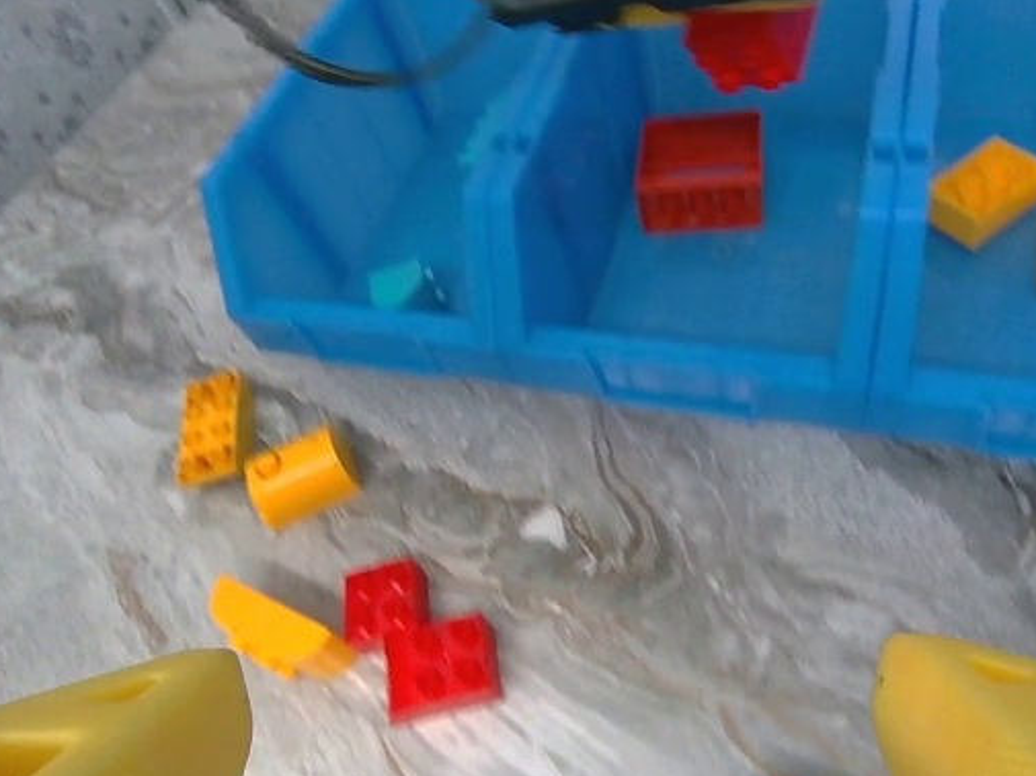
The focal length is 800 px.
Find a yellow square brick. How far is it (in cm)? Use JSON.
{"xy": [995, 181], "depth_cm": 37.9}
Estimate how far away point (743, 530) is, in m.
0.335
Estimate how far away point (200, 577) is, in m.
0.384
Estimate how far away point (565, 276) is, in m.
0.383
